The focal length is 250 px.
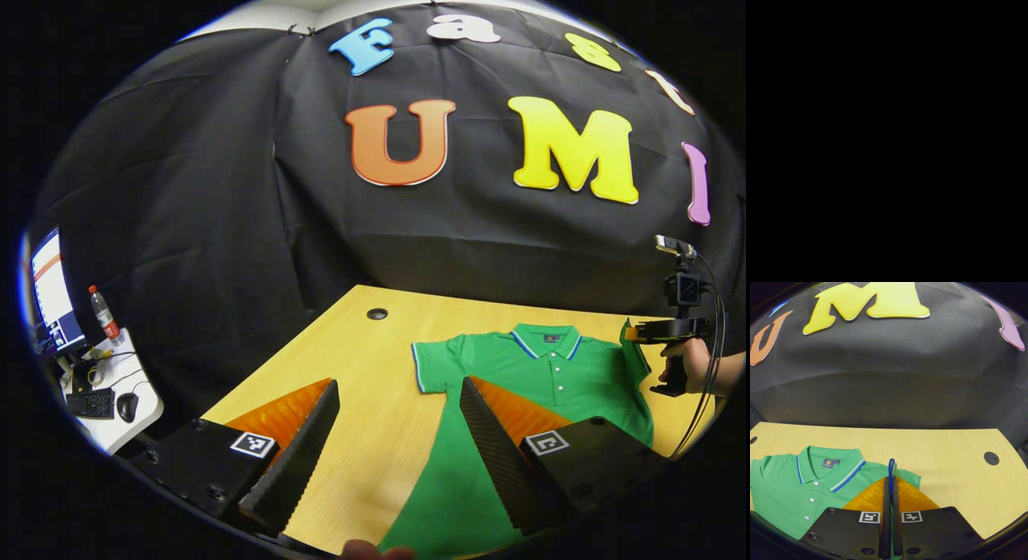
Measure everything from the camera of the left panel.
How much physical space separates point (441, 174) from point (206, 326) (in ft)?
2.623

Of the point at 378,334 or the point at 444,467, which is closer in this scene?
the point at 444,467

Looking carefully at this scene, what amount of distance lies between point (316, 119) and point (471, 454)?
0.916m

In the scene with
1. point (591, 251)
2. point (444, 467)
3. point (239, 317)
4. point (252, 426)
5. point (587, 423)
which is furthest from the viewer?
point (239, 317)

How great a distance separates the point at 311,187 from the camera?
652 millimetres

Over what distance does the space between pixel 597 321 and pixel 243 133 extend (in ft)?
3.717

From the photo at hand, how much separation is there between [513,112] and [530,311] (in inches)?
22.67

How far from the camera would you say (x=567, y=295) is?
1.633ft

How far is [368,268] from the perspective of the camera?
0.719 meters

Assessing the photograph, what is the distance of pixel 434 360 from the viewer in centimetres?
41.9

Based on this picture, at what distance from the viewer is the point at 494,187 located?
496mm

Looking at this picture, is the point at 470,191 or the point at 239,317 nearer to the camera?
the point at 470,191

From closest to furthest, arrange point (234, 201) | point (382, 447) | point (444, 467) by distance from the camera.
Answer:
point (444, 467), point (382, 447), point (234, 201)

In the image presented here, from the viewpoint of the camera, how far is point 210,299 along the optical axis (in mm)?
599

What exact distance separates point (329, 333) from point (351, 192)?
42.2 cm

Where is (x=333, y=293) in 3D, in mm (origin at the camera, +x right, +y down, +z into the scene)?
(-129, 47, 801)

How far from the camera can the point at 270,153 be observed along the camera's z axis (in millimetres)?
616

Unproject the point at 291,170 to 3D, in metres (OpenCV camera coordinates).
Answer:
(-0.250, -0.363, 0.645)

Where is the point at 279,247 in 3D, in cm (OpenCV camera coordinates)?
(-28.2, -11.2, 70.9)

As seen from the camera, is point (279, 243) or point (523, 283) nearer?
point (523, 283)

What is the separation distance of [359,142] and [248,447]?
2.341ft

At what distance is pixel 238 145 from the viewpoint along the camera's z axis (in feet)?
1.758

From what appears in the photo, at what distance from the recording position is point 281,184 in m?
0.667
